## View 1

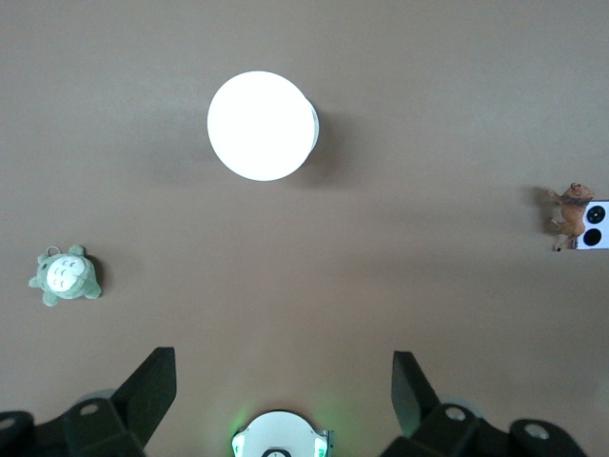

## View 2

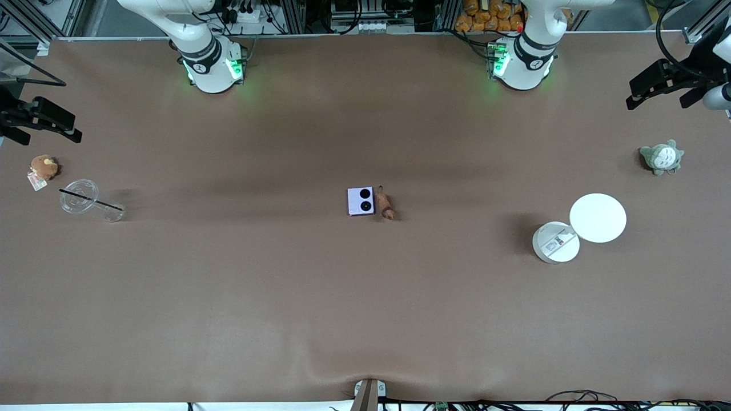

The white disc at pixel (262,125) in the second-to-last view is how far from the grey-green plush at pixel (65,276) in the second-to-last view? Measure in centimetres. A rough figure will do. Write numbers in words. forty-six centimetres
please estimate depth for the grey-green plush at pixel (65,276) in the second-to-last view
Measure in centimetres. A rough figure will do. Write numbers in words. sixty-one centimetres
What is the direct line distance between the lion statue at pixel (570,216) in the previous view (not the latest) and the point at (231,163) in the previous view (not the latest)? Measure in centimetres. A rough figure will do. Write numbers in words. fifty-six centimetres
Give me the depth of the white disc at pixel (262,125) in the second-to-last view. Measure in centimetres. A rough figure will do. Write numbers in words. thirty-nine centimetres
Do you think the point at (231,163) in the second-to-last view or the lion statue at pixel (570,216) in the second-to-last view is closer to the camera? the point at (231,163) in the second-to-last view
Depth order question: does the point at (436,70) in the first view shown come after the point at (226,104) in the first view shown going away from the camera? yes
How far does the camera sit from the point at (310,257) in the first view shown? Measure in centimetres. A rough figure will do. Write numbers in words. sixty-six centimetres
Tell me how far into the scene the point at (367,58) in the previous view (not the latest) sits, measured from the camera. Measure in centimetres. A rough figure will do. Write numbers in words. fifty-nine centimetres
